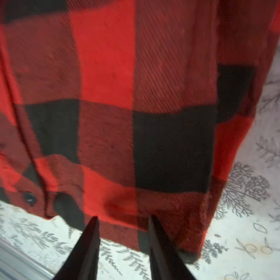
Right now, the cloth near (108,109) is 7 centimetres from the gripper tips.
